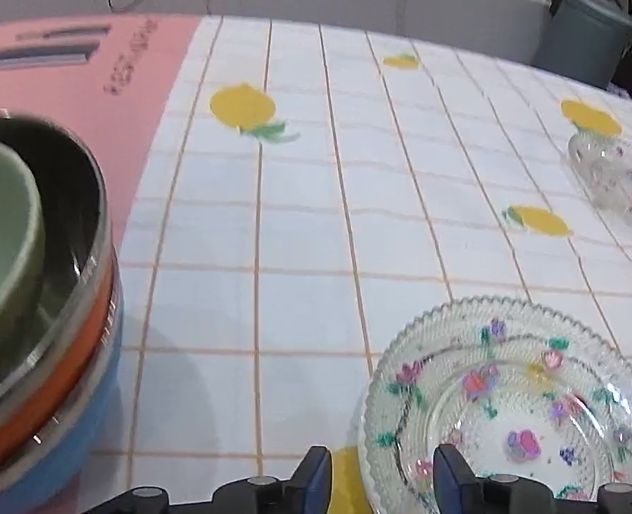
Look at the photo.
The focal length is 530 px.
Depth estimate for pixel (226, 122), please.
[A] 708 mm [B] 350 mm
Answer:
[B] 350 mm
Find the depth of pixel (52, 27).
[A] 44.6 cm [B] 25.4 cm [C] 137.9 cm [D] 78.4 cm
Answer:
[A] 44.6 cm
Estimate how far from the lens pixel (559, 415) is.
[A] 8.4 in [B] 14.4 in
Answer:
[A] 8.4 in
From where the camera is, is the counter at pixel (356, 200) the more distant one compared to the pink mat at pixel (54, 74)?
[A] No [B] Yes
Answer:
[A] No
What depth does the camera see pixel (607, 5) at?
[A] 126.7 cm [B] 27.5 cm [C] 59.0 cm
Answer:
[A] 126.7 cm
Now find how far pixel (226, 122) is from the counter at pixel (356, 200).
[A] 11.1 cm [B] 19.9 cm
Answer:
[A] 11.1 cm
